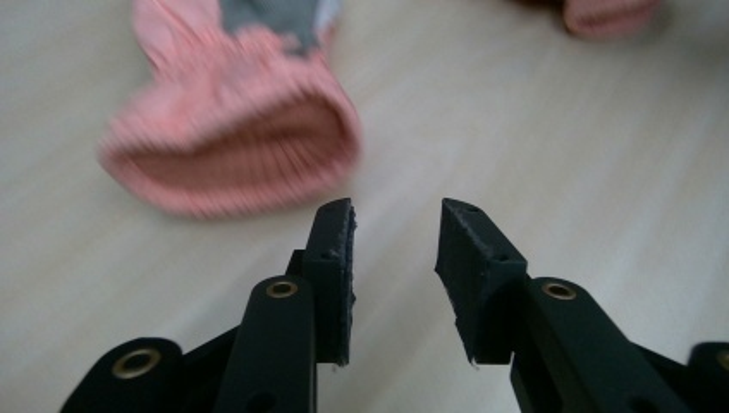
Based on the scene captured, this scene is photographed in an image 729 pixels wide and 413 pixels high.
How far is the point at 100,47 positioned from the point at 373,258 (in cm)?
19.9

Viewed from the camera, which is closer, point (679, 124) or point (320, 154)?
point (320, 154)

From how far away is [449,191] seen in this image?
0.578 feet

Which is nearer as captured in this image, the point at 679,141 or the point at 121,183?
the point at 121,183

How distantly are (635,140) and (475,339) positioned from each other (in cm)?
17.9

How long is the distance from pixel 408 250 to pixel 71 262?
0.465 ft

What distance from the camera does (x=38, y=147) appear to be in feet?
0.588

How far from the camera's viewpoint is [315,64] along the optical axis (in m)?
0.153

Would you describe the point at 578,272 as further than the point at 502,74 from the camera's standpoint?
No

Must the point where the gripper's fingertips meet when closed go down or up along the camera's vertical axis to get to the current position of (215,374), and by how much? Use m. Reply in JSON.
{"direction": "down", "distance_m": 0.023}

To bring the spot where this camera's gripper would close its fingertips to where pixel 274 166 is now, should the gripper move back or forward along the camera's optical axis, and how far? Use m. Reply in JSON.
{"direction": "forward", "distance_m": 0.037}

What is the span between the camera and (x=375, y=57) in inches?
8.45

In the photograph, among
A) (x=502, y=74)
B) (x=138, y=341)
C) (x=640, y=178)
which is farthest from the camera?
(x=502, y=74)

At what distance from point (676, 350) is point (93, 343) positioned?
0.228 m

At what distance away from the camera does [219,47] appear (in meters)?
0.160

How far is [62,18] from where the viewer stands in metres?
0.221

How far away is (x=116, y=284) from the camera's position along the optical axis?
0.494 ft

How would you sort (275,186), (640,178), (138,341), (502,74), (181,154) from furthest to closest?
(502,74), (640,178), (275,186), (181,154), (138,341)

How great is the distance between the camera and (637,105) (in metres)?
0.207

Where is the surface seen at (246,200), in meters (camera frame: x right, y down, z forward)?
(-0.048, -0.002, 0.153)

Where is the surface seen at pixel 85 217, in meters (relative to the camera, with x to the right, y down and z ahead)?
(-0.123, 0.005, 0.163)

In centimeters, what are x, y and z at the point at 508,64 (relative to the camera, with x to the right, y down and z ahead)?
(8.5, -8.3, 21.7)

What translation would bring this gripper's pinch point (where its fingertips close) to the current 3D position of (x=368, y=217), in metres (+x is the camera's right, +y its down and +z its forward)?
(-0.008, -0.001, 0.056)

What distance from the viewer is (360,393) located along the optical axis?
5.36 inches

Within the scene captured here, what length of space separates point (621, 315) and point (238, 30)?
206mm

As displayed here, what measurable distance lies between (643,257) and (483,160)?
82mm

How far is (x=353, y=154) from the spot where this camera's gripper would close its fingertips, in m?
0.048
